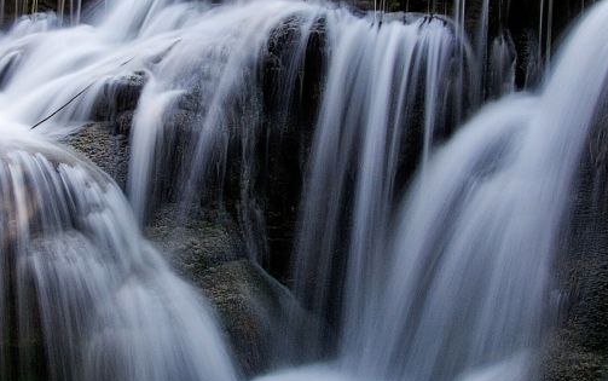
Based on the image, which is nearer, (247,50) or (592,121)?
(592,121)

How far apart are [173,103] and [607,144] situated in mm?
2009

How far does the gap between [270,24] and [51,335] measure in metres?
1.92

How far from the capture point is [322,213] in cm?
491

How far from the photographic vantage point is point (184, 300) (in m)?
4.39

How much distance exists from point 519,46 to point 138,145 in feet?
6.34

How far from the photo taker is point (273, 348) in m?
4.48

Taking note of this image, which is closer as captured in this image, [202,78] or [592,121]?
[592,121]

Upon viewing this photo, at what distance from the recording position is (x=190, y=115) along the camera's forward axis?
16.1ft

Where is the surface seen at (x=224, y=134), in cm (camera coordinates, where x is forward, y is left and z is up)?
(490, 38, 27)

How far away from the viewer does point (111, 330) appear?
165 inches

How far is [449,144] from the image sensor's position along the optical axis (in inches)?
190

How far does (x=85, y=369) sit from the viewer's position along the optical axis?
4.13m

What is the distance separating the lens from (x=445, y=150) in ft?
15.7

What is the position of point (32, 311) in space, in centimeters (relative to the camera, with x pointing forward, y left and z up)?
(416, 109, -48)

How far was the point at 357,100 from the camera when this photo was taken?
5.00m

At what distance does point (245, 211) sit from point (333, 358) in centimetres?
80

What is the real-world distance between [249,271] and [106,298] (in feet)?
2.22

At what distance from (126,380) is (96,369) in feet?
0.42

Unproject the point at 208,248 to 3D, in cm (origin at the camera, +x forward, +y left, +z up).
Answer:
(465, 43, -26)
